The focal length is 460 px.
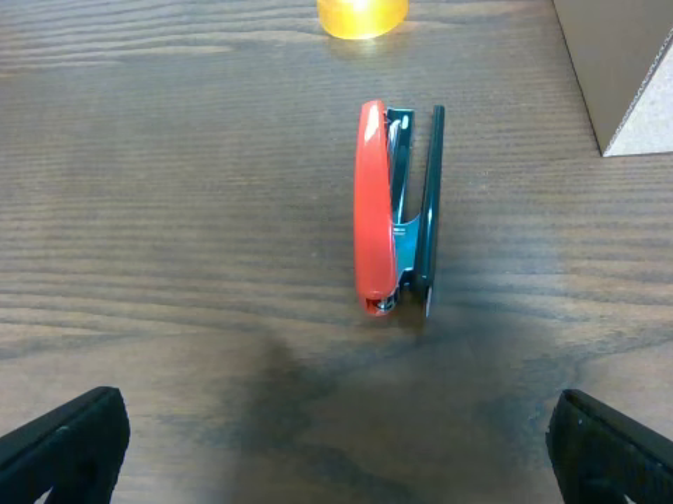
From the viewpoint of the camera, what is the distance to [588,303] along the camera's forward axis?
0.175 metres

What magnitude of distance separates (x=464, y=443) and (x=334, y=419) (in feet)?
0.154

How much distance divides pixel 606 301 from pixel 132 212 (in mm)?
217

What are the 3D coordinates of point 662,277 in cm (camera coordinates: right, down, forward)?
(12.6, 1.0, 17.5)

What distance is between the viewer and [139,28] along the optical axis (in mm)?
300

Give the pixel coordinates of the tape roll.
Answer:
[361,14]

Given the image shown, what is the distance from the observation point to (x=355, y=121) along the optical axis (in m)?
0.235

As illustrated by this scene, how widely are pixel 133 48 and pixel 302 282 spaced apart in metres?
0.209

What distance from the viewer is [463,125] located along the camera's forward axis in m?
0.223

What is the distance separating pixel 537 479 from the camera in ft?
0.493

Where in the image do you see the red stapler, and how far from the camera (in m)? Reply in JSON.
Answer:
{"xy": [394, 210], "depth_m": 0.190}

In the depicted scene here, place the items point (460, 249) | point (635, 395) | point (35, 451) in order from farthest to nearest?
point (460, 249), point (635, 395), point (35, 451)

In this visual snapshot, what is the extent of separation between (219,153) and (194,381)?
118 millimetres

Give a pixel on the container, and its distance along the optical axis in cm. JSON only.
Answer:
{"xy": [668, 70], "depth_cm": 15.9}

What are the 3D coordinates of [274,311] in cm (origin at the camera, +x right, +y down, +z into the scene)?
(-2.6, 2.5, 19.1)

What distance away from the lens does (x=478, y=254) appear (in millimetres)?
191

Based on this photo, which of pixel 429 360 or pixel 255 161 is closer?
pixel 429 360

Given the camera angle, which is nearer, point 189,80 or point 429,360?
point 429,360

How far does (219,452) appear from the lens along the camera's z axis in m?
0.168

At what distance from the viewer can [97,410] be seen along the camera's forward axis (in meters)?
0.087
